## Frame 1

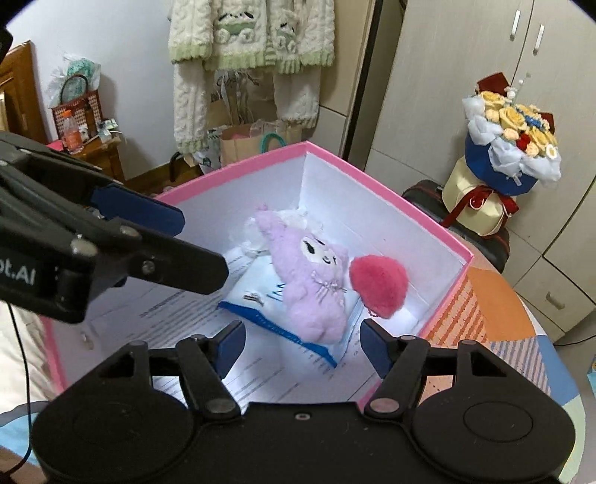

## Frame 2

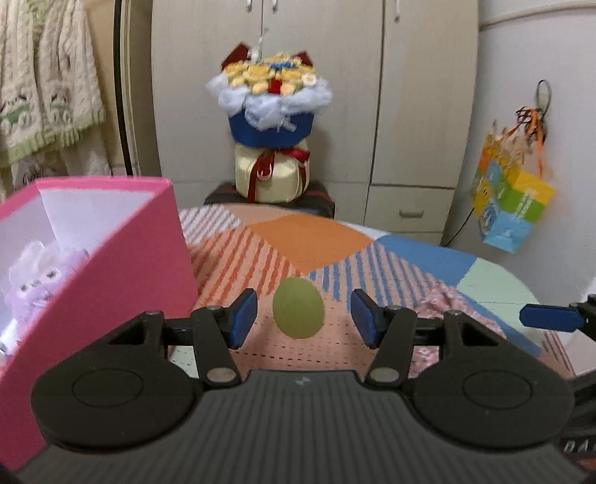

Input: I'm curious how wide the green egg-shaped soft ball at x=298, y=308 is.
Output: 1.5 inches
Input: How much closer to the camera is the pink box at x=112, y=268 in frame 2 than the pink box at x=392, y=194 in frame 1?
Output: 4.6 inches
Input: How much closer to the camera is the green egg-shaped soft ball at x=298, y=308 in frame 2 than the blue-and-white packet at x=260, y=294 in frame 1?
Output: 2.2 inches
